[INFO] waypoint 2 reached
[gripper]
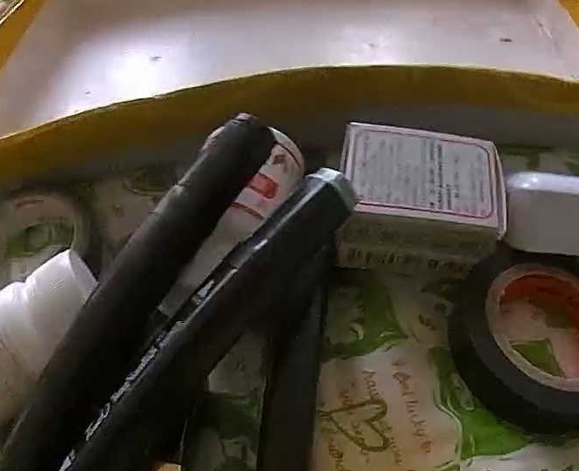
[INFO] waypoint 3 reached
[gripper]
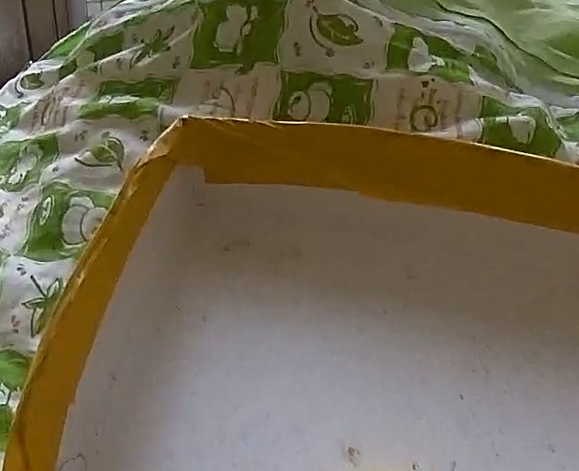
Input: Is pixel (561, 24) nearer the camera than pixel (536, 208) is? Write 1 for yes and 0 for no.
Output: 0
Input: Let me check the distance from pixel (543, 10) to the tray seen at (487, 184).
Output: 10.8 in.
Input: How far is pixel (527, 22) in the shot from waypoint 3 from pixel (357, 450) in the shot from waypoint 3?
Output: 13.8 in.
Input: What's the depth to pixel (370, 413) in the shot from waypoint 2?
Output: 5.5 in.
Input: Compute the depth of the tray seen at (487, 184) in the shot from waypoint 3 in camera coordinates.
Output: 7.2 in.
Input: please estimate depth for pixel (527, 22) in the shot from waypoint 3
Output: 14.1 in.
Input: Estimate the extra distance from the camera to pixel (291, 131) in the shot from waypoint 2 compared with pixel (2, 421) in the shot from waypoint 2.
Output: 2.4 in.
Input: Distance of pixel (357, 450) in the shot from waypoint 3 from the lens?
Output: 5.8 in.
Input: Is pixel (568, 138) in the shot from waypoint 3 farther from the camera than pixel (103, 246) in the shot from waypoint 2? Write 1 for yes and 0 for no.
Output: 1
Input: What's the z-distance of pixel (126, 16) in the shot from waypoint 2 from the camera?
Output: 12.1 in.
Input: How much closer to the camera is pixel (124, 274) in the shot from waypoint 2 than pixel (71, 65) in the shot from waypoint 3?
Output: 5.9 in.
